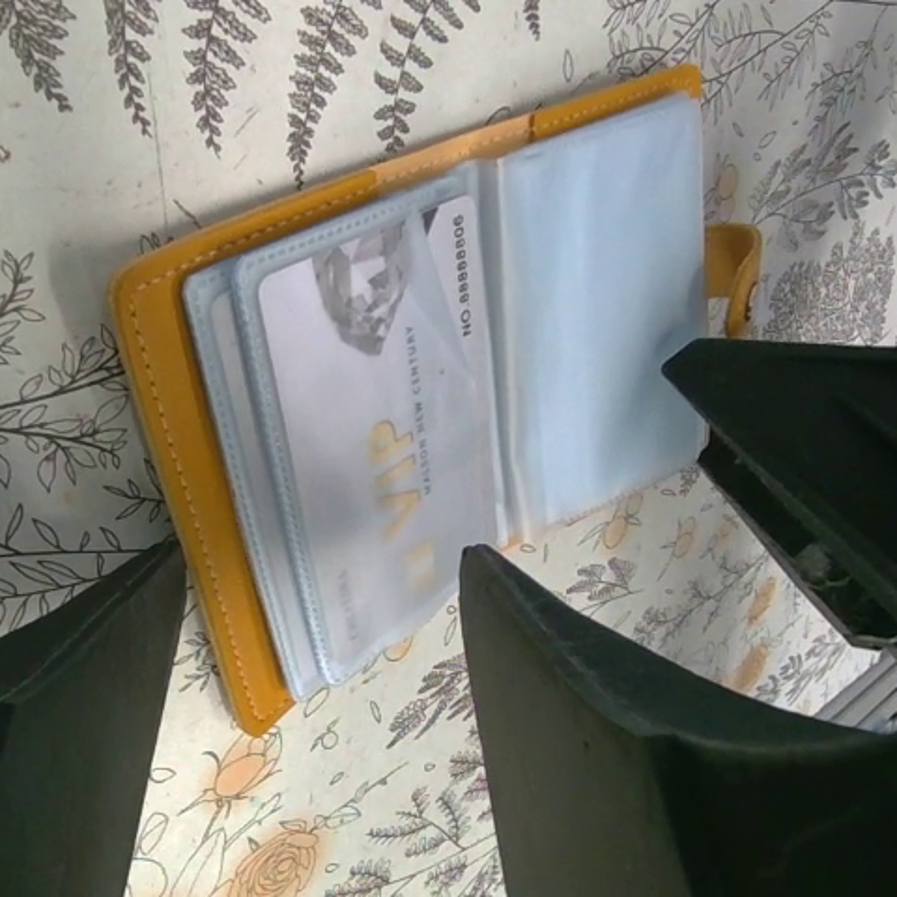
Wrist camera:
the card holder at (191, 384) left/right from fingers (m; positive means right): -0.021
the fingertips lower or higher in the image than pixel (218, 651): higher
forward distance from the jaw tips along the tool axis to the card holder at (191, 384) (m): 0.014
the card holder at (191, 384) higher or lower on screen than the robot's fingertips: higher
